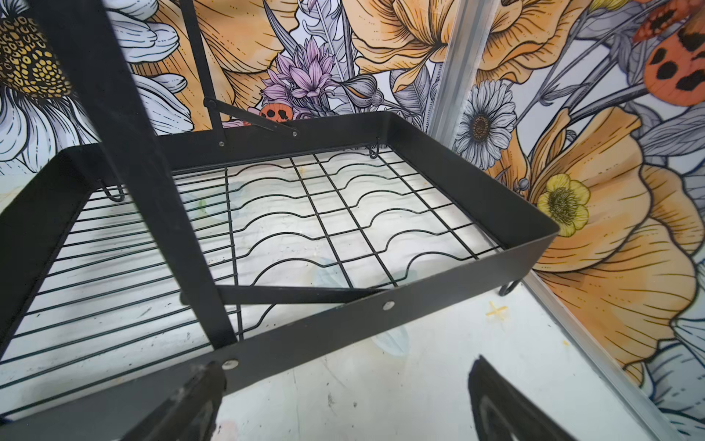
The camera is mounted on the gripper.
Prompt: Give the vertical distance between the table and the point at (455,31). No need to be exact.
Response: Approx. 158mm

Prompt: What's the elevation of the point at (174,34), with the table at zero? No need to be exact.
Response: Approx. 148mm

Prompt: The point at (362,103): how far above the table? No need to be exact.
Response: Approx. 65mm

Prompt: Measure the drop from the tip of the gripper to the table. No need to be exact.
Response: Approx. 96mm

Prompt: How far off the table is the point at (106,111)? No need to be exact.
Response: Approx. 175mm

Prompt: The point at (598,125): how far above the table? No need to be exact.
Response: Approx. 116mm

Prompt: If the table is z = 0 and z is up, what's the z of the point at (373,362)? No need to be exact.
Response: Approx. 0mm

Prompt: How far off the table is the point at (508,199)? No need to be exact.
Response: Approx. 67mm

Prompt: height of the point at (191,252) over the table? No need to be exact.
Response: Approx. 130mm

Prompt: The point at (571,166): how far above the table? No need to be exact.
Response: Approx. 75mm

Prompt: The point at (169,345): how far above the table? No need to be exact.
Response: Approx. 0mm

